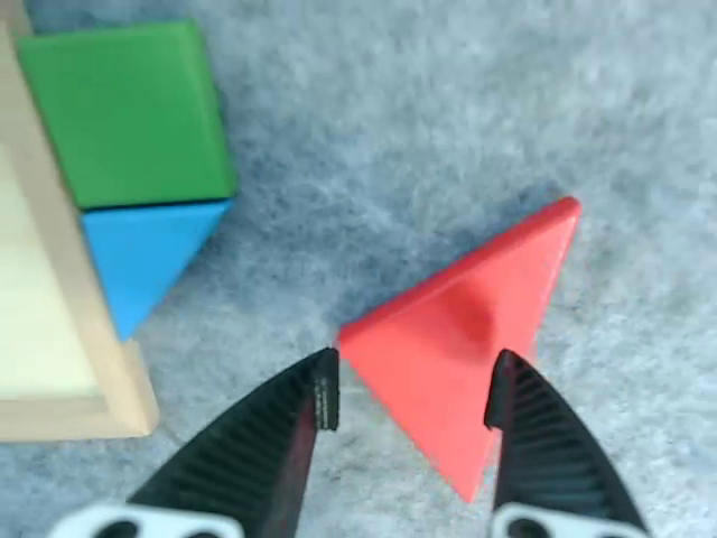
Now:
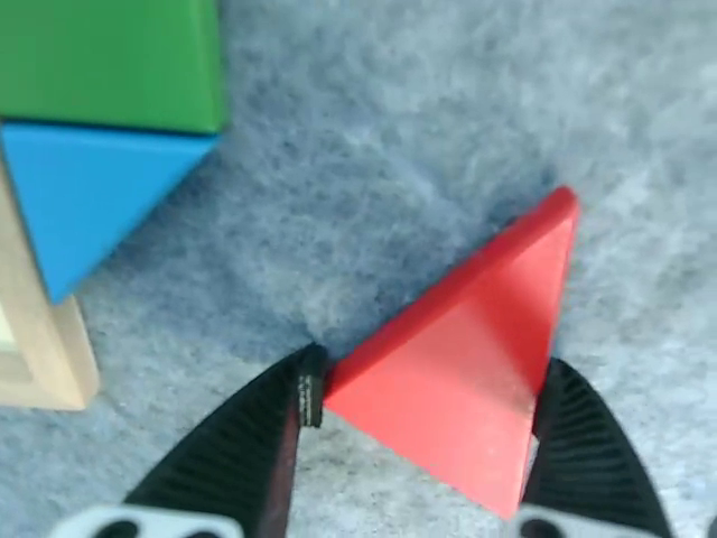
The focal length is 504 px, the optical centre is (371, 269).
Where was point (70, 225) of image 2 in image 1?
[132, 280]
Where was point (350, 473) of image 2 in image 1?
[373, 479]
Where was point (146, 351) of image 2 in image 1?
[193, 382]
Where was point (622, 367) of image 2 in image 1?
[579, 343]
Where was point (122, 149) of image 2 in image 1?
[166, 218]
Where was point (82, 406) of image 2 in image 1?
[147, 432]
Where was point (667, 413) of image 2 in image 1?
[631, 381]
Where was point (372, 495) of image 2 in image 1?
[398, 500]
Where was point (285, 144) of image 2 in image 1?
[278, 200]
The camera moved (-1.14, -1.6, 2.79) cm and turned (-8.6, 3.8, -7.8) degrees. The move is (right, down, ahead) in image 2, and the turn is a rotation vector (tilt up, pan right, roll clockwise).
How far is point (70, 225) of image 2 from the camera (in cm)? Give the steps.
Match in image 1: (132, 280)
Lens distortion: small
With the camera's turn undone = (132, 280) rotated by (8.6, -3.8, 7.8) degrees = (92, 167)
Disparity in y = 167 − 225 = -58 px
Pixels from centre = 167 − 269 = -102 px
Depth = (focal length × move down − pixels from centre × move ahead) ÷ disparity = (504 × (-1.6) − (-102) × 2.79) ÷ (-58) = (-806.4 − (-284.58)) ÷ (-58) = -521.82 ÷ (-58) = 9.0 cm
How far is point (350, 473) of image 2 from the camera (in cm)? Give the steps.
Match in image 1: (373, 479)
Lens distortion: small
With the camera's turn undone = (373, 479) rotated by (8.6, -3.8, 7.8) degrees = (318, 392)
Disparity in y = 392 − 473 = -81 px
Pixels from centre = 392 − 269 = 123 px
Depth = (focal length × move down − pixels from centre × move ahead) ÷ disparity = (504 × (-1.6) − 123 × 2.79) ÷ (-81) = (-806.4 − 343.17) ÷ (-81) = -1149.57 ÷ (-81) = 14.2 cm
